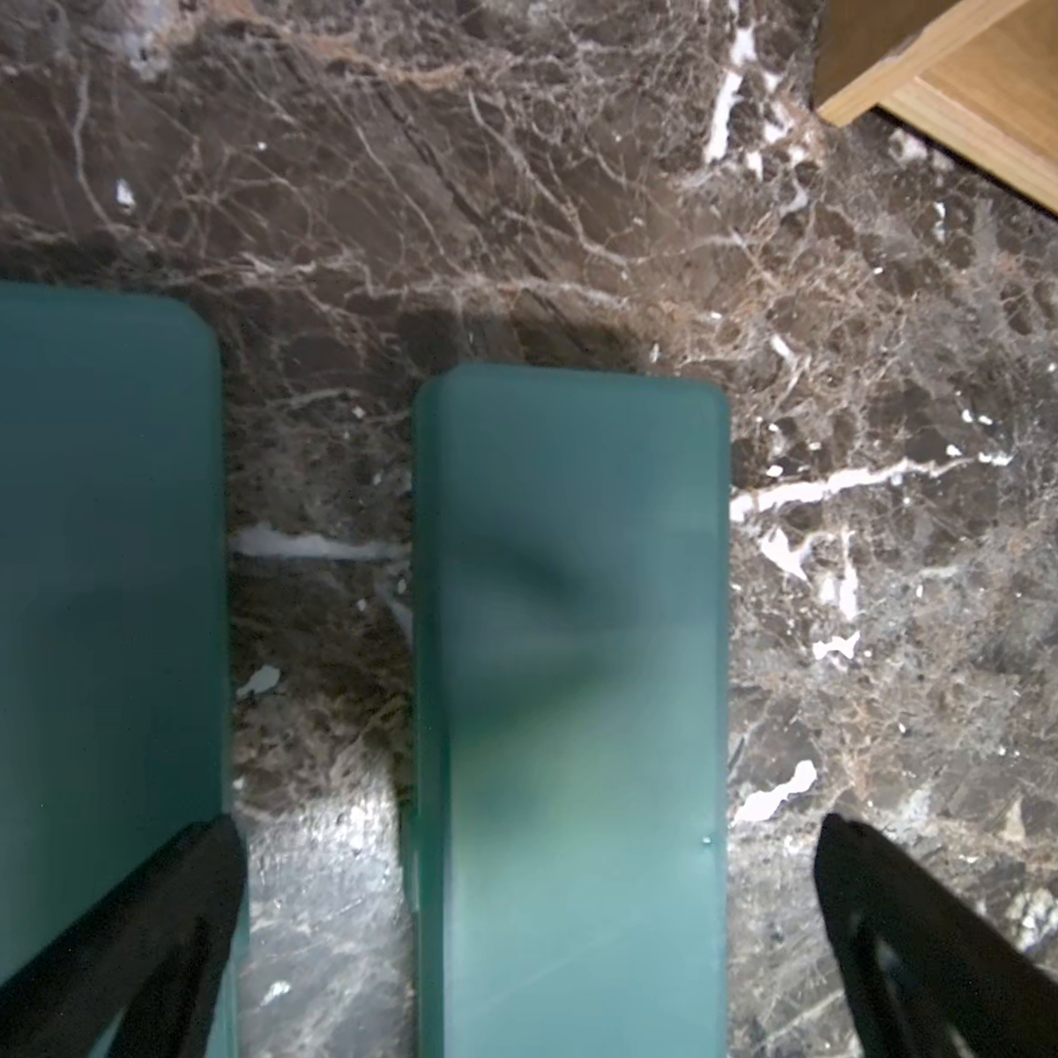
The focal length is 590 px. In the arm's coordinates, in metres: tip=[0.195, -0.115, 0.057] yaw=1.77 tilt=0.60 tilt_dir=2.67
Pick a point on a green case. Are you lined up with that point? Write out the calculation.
Green case: pixel (572, 468)
Going straight down, the gripper lands at: (492, 794)
Error right in the picture ≈ 0.016 m
Error up in the picture ≈ 0.059 m
Picture right, in the arm's axes = (cos(yaw), sin(yaw)) = (cos(1.77), sin(1.77)) = (-0.198, 0.980)
Picture up, in the arm's axes = (-sin(yaw), cos(yaw)) = (-0.980, -0.198)
Move = error right * picture right + error up * picture up = 0.016 * (-0.198, 0.980) + 0.059 * (-0.980, -0.198) = (-0.061, 0.004) m
New position = tip + move = (0.195, -0.115) + (-0.061, 0.004) = (0.134, -0.111) m
Length of the move = sqrt((-0.061)^2 + 0.004^2) = 0.061 m
Lined up (within 0.02 m)? 0.061 >= 0.02, so no
